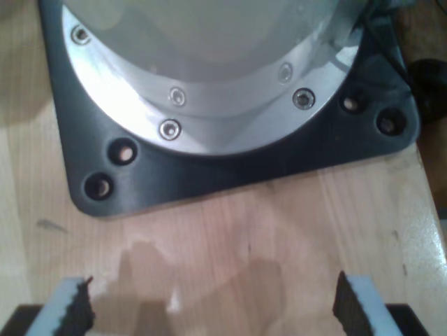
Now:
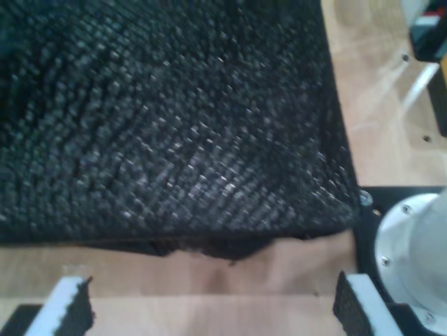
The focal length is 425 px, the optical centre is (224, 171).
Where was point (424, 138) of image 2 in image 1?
out of view
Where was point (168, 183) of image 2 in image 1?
out of view
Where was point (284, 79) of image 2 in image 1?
out of view
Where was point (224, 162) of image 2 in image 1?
out of view
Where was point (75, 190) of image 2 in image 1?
out of view
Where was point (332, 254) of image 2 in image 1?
[6, 53]
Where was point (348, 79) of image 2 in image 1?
out of view
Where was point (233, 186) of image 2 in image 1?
out of view
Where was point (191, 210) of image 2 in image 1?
out of view
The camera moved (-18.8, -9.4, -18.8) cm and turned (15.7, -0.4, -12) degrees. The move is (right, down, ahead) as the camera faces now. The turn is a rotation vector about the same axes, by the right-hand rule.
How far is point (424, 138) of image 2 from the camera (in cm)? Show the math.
Match in image 1: out of view, so can't triangulate
Depth by eye ≈ 43.4 cm
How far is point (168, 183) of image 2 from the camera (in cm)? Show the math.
Match in image 1: out of view, so can't triangulate
Depth by eye ≈ 30.8 cm
